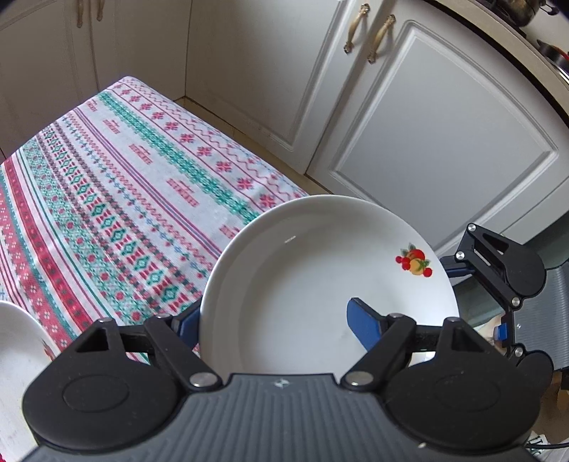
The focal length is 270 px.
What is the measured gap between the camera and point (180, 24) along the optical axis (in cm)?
63.8

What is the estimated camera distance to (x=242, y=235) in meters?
0.141

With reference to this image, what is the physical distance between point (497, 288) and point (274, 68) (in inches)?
29.49

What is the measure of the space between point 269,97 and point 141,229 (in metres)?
0.693

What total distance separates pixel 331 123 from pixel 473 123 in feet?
1.270

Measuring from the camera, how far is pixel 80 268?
6.68 inches

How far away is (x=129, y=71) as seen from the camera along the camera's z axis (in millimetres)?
644

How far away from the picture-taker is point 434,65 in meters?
0.410

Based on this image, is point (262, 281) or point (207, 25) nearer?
point (262, 281)

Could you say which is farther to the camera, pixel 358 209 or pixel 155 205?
pixel 155 205

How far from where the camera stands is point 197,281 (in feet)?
0.633

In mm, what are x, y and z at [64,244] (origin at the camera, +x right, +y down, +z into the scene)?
(-187, 3, 173)

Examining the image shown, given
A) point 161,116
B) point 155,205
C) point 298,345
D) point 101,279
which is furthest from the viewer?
point 161,116

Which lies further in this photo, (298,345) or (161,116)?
(161,116)

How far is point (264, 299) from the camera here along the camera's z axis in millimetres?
152

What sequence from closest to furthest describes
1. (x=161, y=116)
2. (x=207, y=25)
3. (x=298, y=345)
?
(x=298, y=345), (x=161, y=116), (x=207, y=25)

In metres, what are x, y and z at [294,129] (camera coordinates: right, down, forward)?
(0.038, -0.341, 0.770)

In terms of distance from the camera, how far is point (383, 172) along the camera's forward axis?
69.5 centimetres

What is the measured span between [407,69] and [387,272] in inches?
21.01

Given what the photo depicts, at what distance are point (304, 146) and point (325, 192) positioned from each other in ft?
0.573

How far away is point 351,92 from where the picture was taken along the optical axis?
0.584 m

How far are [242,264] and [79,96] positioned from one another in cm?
86.5

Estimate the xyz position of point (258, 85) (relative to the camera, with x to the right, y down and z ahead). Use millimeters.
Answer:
(-73, -483, 727)
